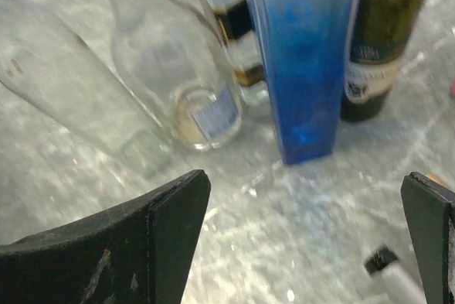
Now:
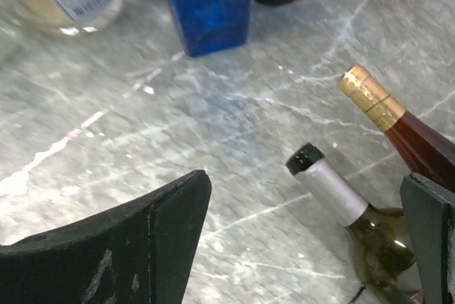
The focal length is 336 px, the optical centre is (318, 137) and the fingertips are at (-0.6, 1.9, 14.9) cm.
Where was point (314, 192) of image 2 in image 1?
[390, 294]
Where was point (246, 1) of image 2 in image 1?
[334, 119]
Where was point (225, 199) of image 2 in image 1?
[308, 293]
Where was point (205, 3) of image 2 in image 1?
[301, 122]
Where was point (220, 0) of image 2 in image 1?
[313, 119]
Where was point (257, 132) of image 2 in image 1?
[339, 232]
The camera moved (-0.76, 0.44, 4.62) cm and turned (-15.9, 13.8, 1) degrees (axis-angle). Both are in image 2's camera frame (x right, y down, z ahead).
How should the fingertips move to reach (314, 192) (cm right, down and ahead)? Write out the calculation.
Same point in image 1: (390, 294)
Lens distortion: small
With the camera's turn undone = (390, 294) rotated by (15.9, -13.8, -1) degrees = (307, 188)
Parallax in x = 307 - 314 = -7 px, too small to triangulate
Depth ≈ 26.4 cm
Right of the camera = (x - centre x) × depth / focal length = (314 - 318) × 26.4 / 336 = -0.3 cm
Down from the camera = (y - centre y) × depth / focal length = (192 - 137) × 26.4 / 336 = 4.3 cm
Offset = (right, down, depth) - fingertips = (-0.3, 4.3, 26.4) - (-0.6, 1.9, 14.9) = (0.3, 2.4, 11.5) cm
Between the fingers? no
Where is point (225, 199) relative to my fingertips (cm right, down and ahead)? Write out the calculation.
Same point in image 1: (308, 293)
Lens distortion: small
With the camera's turn undone = (308, 293) rotated by (15.9, -13.8, -1) degrees = (231, 194)
Parallax in x = 231 - 225 = 6 px, too small to triangulate
Depth ≈ 29.9 cm
Right of the camera = (x - centre x) × depth / focal length = (225 - 318) × 29.9 / 336 = -8.3 cm
Down from the camera = (y - centre y) × depth / focal length = (199 - 137) × 29.9 / 336 = 5.5 cm
Offset = (right, down, depth) - fingertips = (-8.3, 5.5, 29.9) - (-0.6, 1.9, 14.9) = (-7.7, 3.6, 15.0) cm
Between the fingers? no
